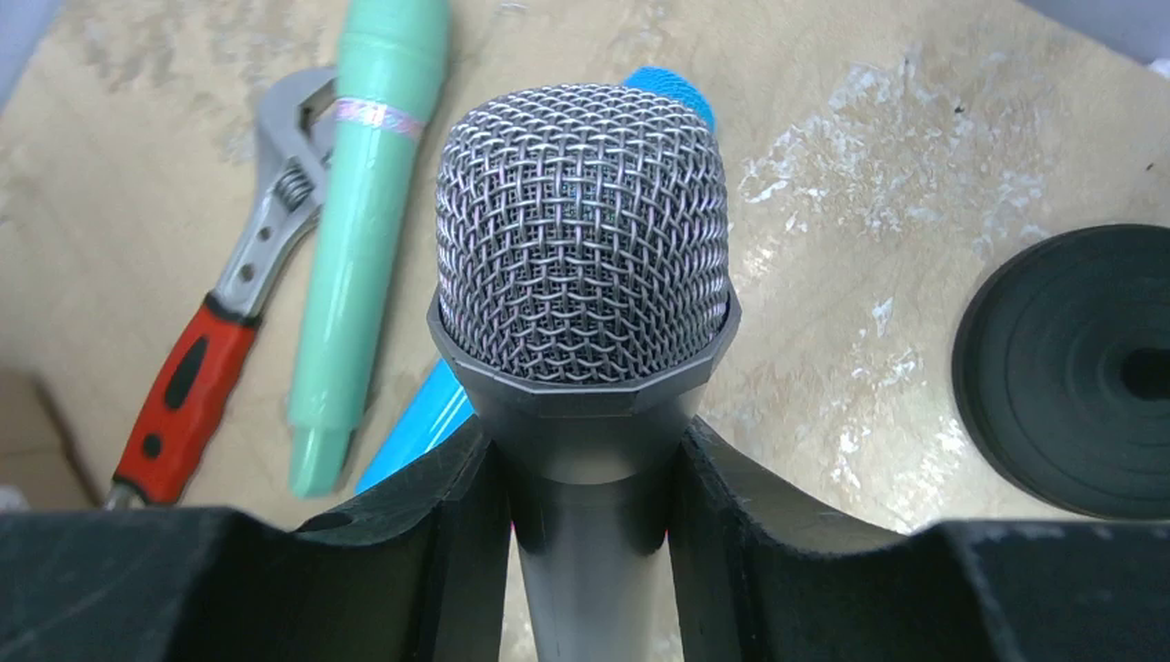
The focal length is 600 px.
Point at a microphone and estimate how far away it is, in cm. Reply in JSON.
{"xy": [582, 316], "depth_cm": 7.8}
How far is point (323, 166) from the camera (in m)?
0.277
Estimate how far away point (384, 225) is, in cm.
25.8
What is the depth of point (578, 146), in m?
0.076
